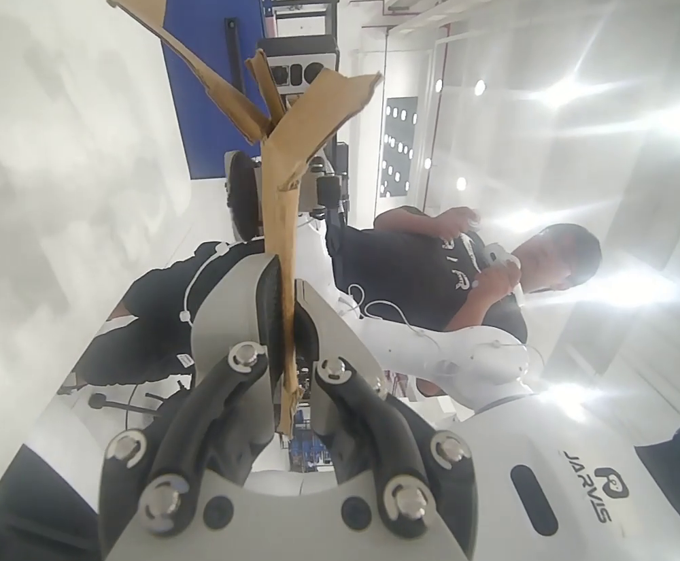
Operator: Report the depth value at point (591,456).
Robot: 14.3 inches
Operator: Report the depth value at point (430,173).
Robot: 282.8 inches
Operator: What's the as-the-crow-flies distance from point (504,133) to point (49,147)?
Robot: 261.5 inches
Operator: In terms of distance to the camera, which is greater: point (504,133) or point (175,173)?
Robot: Point (504,133)
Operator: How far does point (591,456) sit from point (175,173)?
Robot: 26.1 inches
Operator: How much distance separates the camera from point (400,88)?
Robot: 266.4 inches
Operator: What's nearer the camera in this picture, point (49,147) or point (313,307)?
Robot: Point (313,307)
